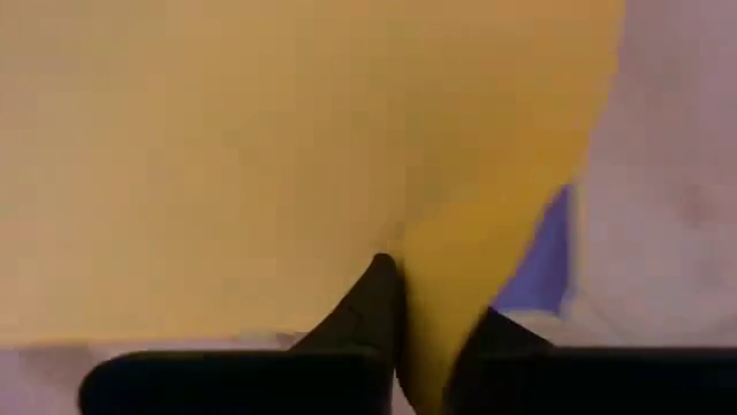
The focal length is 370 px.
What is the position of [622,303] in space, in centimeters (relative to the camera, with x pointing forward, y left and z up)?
(12.2, -8.4, -3.1)

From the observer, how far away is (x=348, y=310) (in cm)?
7.0

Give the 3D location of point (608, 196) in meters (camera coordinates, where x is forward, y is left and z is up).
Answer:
(0.115, -0.074, 0.004)

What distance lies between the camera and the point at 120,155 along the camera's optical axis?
0.12m

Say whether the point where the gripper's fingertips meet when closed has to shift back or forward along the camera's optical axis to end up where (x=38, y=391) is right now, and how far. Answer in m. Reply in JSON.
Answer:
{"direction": "forward", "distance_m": 0.028}

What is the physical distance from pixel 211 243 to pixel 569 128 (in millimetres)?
122

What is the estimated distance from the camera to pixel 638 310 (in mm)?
123

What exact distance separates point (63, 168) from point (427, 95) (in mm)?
122

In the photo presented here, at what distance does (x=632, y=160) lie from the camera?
112 mm

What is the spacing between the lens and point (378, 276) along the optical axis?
88 mm

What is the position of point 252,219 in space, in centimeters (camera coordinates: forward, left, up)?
(12.6, 3.9, -0.4)

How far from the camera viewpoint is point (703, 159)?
111mm

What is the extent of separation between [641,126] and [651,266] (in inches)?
1.77

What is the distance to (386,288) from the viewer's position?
81mm

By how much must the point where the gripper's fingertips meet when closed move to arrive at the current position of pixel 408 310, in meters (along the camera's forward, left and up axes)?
(-0.016, 0.001, -0.007)

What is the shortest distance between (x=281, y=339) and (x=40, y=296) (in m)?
0.09

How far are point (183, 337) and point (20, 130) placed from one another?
0.09m

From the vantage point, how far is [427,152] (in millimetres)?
121

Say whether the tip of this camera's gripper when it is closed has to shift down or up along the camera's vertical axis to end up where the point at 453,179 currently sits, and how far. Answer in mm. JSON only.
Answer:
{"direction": "up", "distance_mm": 28}

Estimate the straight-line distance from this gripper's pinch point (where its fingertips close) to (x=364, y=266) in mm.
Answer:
22

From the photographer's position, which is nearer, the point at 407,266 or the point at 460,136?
the point at 407,266

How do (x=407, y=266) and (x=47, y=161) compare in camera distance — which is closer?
(x=407, y=266)

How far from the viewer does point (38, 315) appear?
0.13 metres

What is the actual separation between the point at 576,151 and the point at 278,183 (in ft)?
0.31
